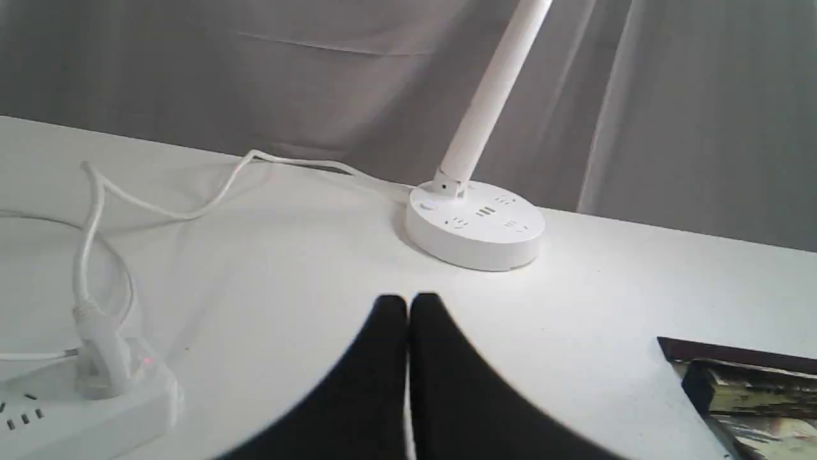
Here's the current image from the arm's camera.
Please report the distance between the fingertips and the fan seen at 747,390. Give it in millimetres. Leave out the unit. 409
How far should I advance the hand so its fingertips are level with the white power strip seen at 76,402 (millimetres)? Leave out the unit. 148
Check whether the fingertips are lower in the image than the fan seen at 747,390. no
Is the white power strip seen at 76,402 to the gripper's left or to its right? left
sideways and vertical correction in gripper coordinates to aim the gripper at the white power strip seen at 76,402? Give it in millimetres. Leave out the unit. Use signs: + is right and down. (-172, 138)
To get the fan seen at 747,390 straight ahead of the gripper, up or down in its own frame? down
